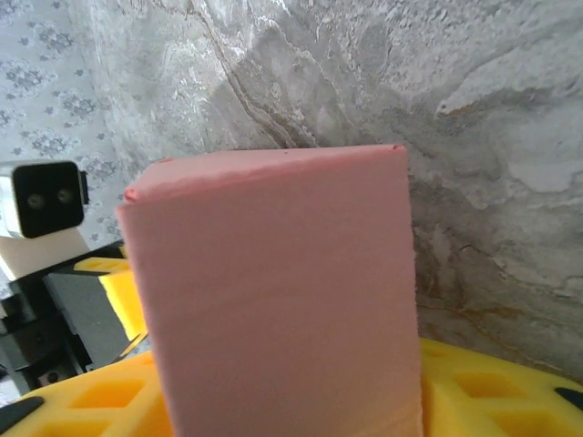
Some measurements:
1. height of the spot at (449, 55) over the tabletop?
0 millimeters
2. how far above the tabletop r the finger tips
37 millimeters
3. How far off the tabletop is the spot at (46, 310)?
107 millimeters
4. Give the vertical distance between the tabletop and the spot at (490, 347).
0 millimeters
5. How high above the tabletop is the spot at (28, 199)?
97 millimeters
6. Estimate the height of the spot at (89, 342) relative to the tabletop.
91 millimeters
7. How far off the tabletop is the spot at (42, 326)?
111 millimeters
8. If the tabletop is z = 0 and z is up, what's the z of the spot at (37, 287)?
107 millimeters
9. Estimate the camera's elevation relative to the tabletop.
72 millimeters
